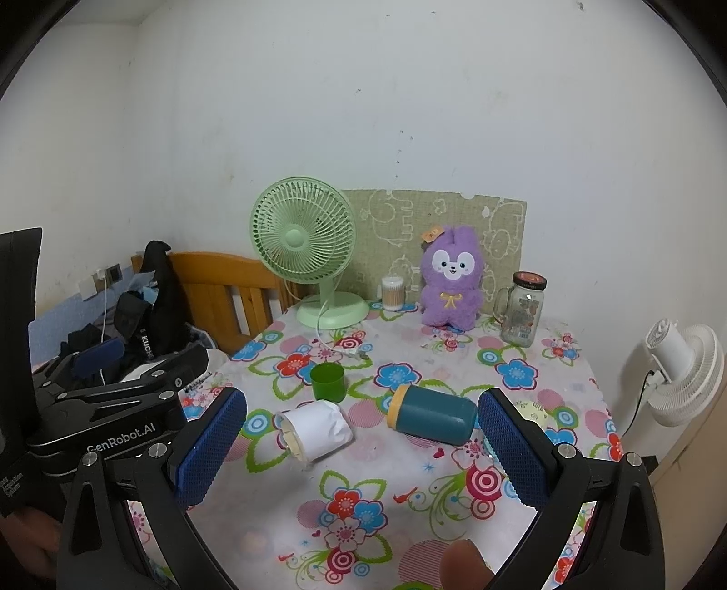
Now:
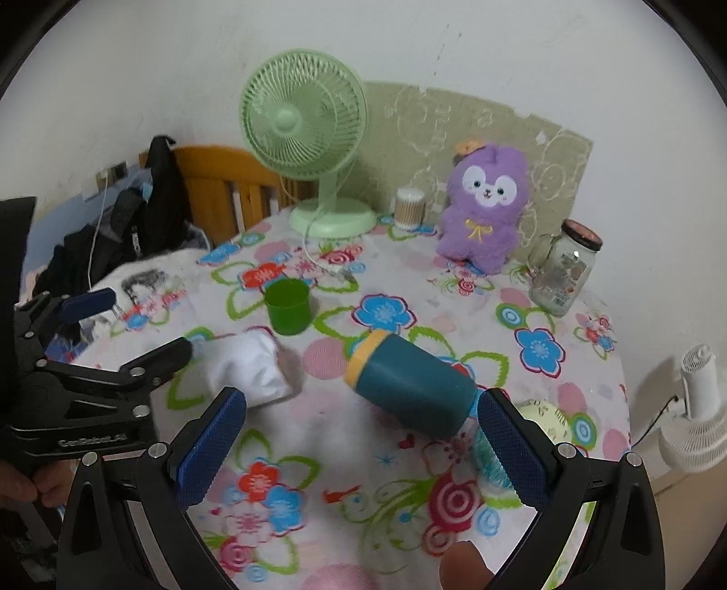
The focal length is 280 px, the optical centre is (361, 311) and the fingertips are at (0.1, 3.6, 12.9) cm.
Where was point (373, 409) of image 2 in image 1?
[409, 438]
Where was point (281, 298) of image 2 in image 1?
[326, 377]
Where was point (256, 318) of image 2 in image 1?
[302, 397]
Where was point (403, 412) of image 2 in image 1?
[431, 434]
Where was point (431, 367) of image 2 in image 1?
[444, 400]
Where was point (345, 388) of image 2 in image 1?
[386, 430]
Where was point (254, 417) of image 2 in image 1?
[327, 462]
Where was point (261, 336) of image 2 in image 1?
[324, 402]
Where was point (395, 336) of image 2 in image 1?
[414, 386]
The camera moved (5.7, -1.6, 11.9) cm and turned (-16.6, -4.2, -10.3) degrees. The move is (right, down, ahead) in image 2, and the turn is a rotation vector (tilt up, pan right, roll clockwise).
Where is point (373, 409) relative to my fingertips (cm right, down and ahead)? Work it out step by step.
In image 1: (409, 438)
Lens distortion: too large to triangulate
Depth by eye ≈ 25.5 cm
Right of the camera ≈ 1.1 cm
Down from the camera ≈ 9.3 cm
From the fingertips = (right, down, depth) − fingertips = (1.1, 9.3, 25.5) − (0.1, 3.6, 12.9) = (1.0, 5.7, 12.6) cm
Would closing now pinch that exact spot? no
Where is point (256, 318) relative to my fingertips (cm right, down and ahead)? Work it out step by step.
In image 1: (302, 397)
Lens distortion: small
With the camera's turn undone = (302, 397) rotated by (16.6, 4.2, 10.3) degrees = (319, 304)
Shift in x = 319 − 256 = 63 px
Pixels from centre = 319 − 361 = -42 px
Depth = (focal length × move right − pixels from centre × move ahead) ÷ shift = (280 × 5.7 − (-42) × 11.9) ÷ 63 = (1596 − (-499.8)) ÷ 63 = 2095.8 ÷ 63 = 33.3 cm
Right of the camera ≈ -13.1 cm
Down from the camera ≈ 0.9 cm
From the fingertips = (right, down, depth) − fingertips = (-13.1, 0.9, 33.3) − (0.1, 3.6, 12.9) = (-13.2, -2.7, 20.4) cm
Would closing now pinch that exact spot? no
